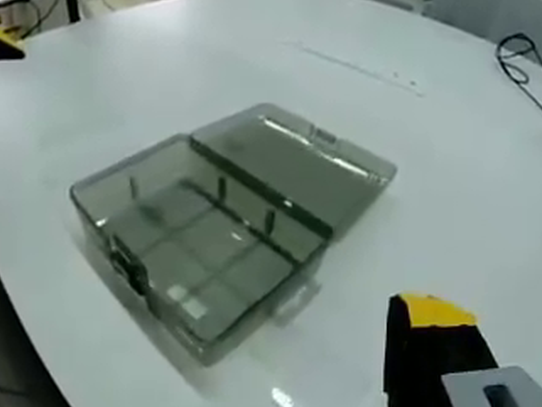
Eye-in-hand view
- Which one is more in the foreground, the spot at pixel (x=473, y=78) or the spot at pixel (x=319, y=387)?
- the spot at pixel (x=319, y=387)
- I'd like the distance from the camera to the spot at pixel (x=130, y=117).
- 39.3cm
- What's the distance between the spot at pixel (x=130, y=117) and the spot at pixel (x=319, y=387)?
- 35.3cm
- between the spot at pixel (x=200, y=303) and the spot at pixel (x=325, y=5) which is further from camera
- the spot at pixel (x=325, y=5)
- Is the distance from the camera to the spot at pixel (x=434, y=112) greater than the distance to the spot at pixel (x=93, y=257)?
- yes
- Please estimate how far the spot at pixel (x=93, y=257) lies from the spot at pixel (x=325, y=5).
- 90.7cm
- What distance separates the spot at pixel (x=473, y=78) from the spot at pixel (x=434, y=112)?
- 23.4cm
